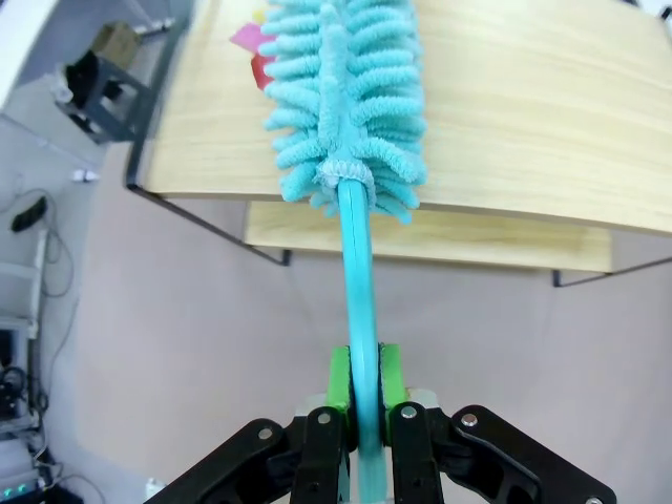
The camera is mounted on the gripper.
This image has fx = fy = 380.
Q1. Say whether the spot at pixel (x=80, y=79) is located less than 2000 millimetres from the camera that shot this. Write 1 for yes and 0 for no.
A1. 1

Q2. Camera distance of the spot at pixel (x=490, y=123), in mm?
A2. 193

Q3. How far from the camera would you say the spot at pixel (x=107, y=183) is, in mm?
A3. 620

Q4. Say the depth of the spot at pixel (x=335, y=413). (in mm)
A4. 104

